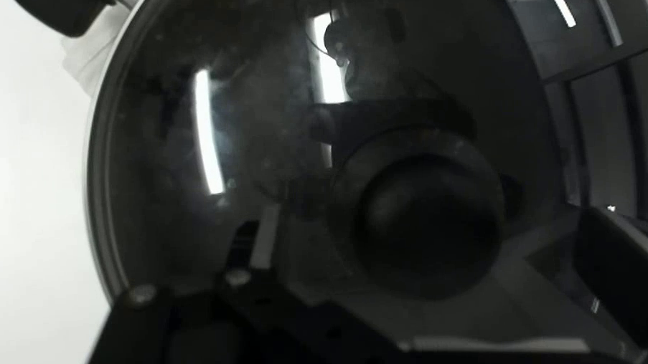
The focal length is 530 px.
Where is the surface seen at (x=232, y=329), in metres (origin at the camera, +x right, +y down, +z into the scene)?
(-0.019, 0.031, 0.111)

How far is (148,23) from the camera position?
0.21 meters

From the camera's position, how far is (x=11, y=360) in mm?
331

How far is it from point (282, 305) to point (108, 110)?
141mm

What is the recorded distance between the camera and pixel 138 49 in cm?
20.9

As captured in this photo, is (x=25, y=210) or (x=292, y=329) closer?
(x=292, y=329)

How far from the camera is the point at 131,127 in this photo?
216mm

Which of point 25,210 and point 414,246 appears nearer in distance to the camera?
point 414,246

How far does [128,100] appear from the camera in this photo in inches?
8.40

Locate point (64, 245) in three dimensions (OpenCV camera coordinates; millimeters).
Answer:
(-154, 38, 317)

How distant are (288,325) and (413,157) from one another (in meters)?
0.08

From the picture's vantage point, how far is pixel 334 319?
0.314 ft

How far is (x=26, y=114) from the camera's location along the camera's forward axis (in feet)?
0.99

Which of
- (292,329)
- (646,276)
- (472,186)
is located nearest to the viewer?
(292,329)

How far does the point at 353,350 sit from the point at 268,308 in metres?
0.03

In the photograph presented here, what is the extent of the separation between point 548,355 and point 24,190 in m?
0.30

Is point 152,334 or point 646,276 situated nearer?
point 152,334

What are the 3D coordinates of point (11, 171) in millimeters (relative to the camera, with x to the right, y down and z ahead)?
(-181, -6, 309)

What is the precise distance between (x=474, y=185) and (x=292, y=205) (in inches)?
3.44

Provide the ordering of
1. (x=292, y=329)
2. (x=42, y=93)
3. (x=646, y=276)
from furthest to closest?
(x=42, y=93), (x=646, y=276), (x=292, y=329)

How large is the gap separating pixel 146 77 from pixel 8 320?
0.21 m

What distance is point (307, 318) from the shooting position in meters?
0.10

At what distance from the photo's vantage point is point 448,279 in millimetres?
160
